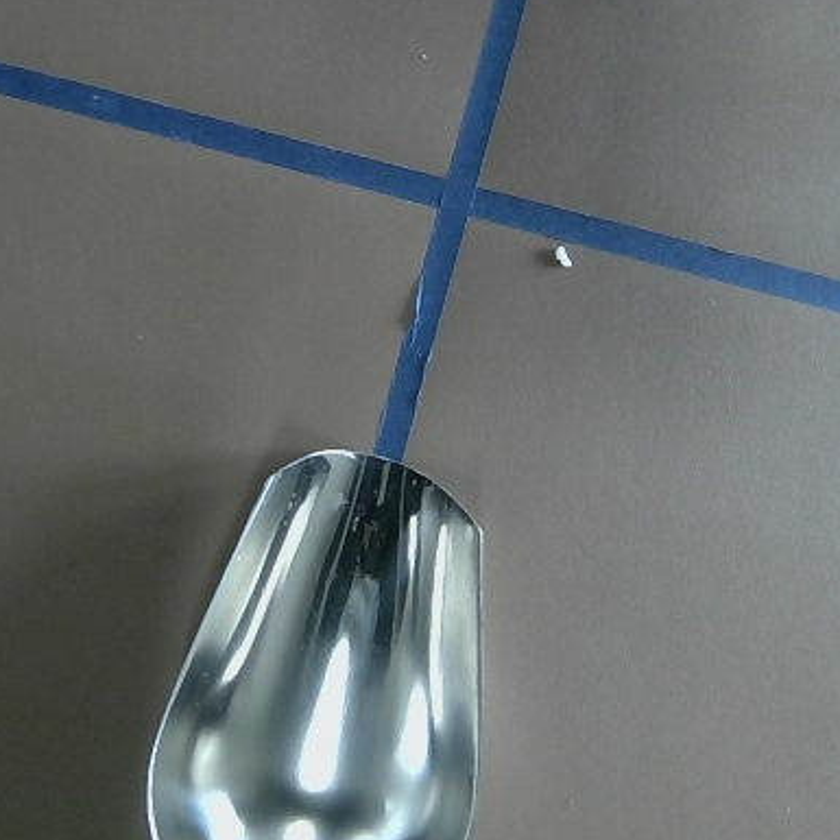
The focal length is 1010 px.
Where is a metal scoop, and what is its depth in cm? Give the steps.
Position in the image: (315, 749)
Opposite edges: (175, 690), (478, 690)
Size in the image = 478 - 175 = 303 px
Physical size ~ 9.7 cm
Depth = focal length * physical size / size in the image = 1010 * 9.7 / 303 = 32.3 cm
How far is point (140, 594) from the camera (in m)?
0.338
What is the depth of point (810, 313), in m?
0.337
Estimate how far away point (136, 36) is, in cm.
33.3
